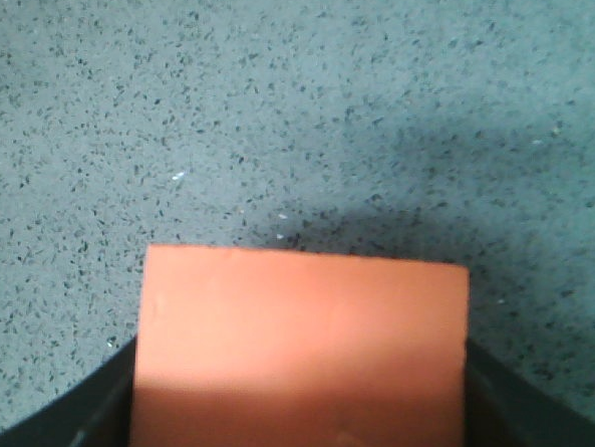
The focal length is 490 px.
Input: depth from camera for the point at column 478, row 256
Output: About 0.176 m.
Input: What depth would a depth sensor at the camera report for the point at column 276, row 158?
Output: About 0.189 m.
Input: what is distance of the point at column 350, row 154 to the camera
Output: About 0.187 m.
